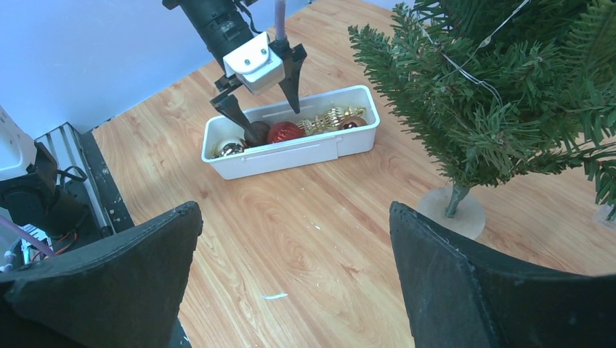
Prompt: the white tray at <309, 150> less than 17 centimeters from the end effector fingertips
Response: Nope

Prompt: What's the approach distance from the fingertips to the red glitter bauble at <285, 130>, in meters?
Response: ~0.275 meters

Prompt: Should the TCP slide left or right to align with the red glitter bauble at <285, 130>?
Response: Left

